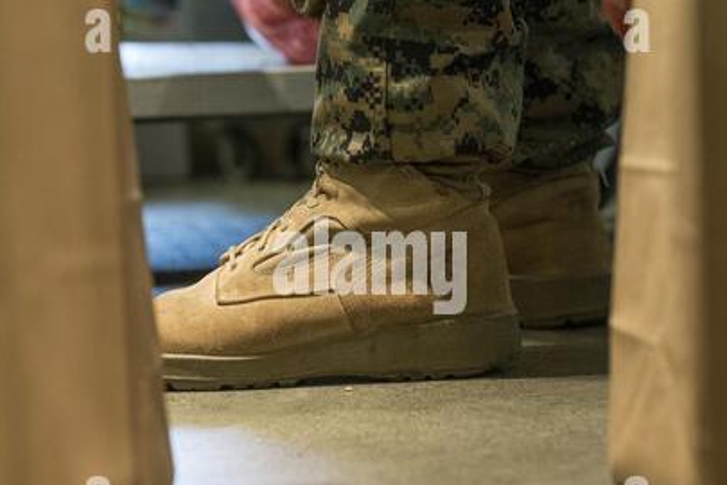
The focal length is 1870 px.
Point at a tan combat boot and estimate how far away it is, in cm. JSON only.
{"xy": [341, 315], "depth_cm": 150.1}
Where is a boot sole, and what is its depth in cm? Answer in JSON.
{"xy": [361, 358], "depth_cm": 151.5}
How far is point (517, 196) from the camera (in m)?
1.78
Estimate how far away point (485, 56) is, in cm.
148.1
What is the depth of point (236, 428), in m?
1.40
